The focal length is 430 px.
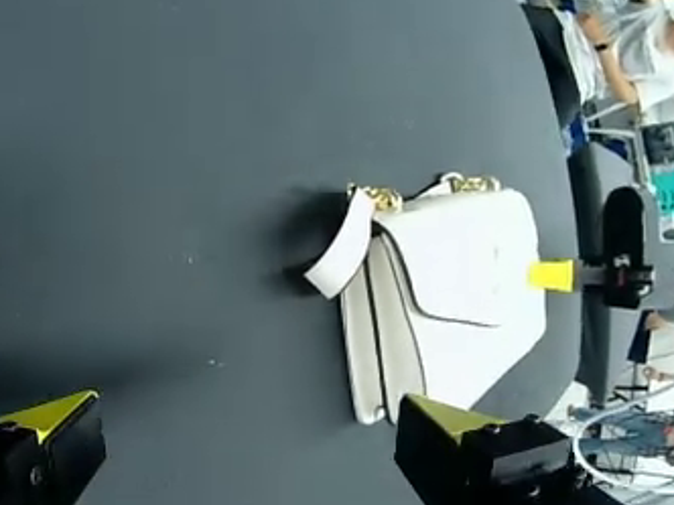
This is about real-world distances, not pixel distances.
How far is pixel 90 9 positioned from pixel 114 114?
0.064 m

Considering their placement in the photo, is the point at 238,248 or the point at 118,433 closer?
the point at 118,433

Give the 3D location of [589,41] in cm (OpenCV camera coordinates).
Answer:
(106.5, -81.8, 136.1)

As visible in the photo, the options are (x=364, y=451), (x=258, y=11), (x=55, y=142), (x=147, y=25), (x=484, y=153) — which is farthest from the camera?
(x=484, y=153)

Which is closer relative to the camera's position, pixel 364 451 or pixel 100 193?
pixel 100 193

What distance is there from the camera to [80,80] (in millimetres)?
166

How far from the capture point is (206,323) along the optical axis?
20.6cm

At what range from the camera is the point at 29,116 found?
148 mm

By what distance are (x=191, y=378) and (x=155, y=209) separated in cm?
8.5

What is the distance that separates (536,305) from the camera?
0.366 m

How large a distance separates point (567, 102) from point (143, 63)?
5.278ft

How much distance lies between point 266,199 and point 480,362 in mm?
181

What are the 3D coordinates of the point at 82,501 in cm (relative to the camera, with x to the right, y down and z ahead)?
(-11.3, 12.0, 15.1)

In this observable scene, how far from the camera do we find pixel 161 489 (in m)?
0.180

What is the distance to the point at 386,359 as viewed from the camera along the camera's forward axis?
0.800ft

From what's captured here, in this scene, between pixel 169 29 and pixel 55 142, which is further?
pixel 169 29

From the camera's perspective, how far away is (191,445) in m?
0.194

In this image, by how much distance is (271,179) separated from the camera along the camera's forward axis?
0.240 metres

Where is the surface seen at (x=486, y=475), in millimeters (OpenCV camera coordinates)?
(32, 44, 76)

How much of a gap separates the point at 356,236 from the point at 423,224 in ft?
0.175

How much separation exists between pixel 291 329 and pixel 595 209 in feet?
3.526

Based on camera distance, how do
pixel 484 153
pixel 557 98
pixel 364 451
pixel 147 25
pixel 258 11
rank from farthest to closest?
pixel 557 98 > pixel 484 153 > pixel 364 451 > pixel 258 11 > pixel 147 25

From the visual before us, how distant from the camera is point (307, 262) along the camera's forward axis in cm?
25.5
